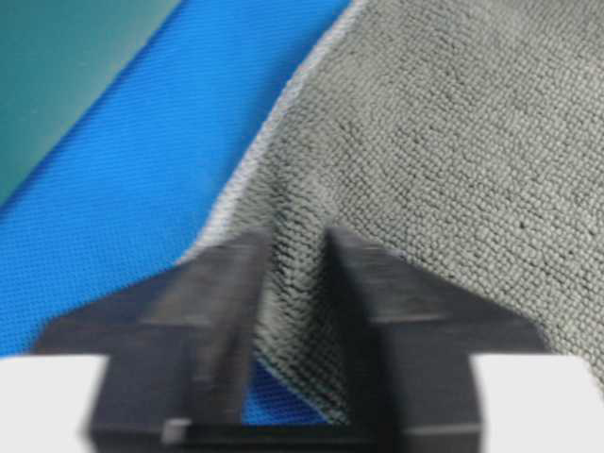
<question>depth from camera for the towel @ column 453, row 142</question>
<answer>17.0 cm.</answer>
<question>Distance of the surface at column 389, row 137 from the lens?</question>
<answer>17.2 cm.</answer>
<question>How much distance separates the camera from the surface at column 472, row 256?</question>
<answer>16.3 cm.</answer>
